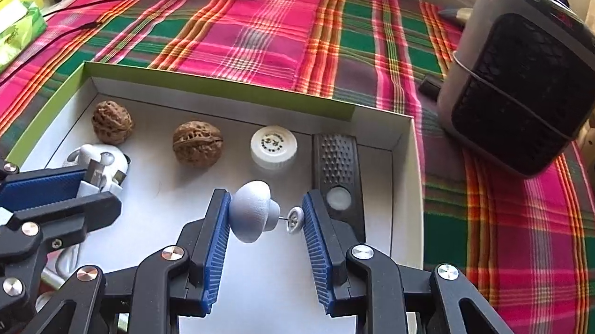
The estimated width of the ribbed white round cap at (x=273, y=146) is 2.6 cm.
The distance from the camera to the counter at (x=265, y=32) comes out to 27.6 cm.
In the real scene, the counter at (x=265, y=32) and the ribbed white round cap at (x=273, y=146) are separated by 15.5 cm, point to point.
